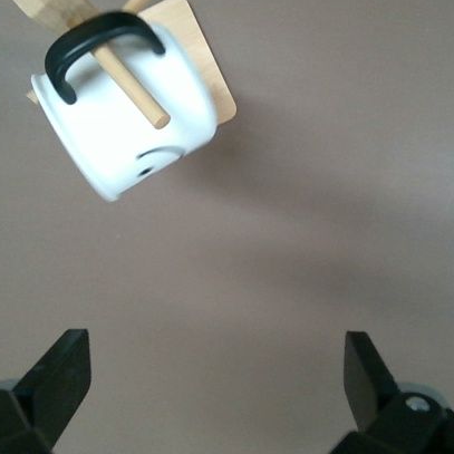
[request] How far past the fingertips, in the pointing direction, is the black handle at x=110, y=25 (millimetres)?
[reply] 66
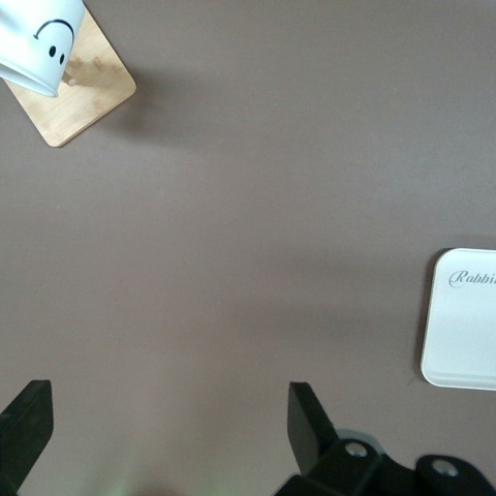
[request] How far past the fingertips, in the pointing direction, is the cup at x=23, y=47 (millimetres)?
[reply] 174
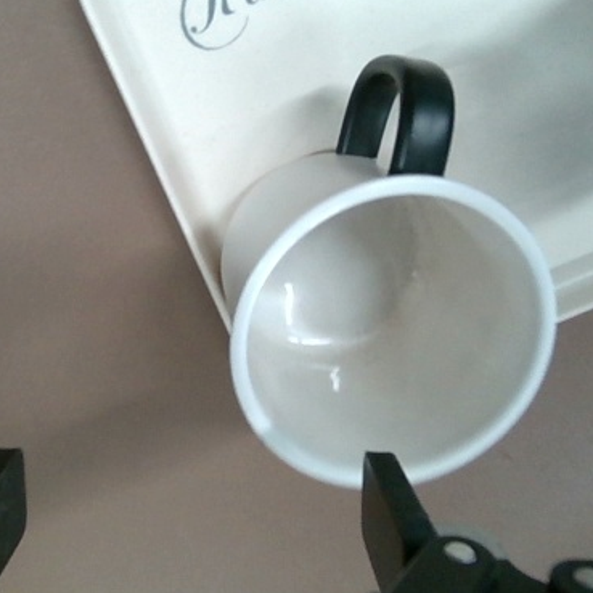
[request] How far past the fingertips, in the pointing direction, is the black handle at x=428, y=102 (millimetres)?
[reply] 16
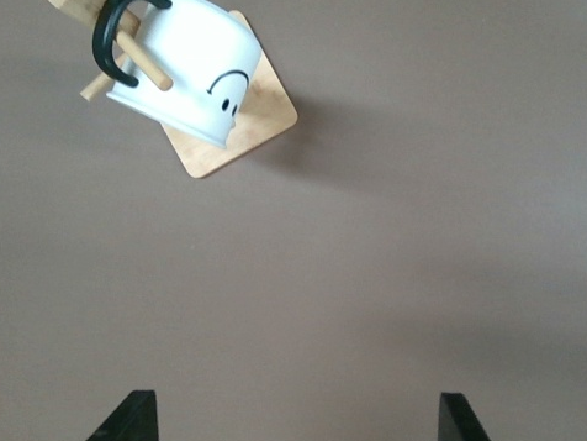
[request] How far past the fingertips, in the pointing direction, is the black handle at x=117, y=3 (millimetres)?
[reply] 150
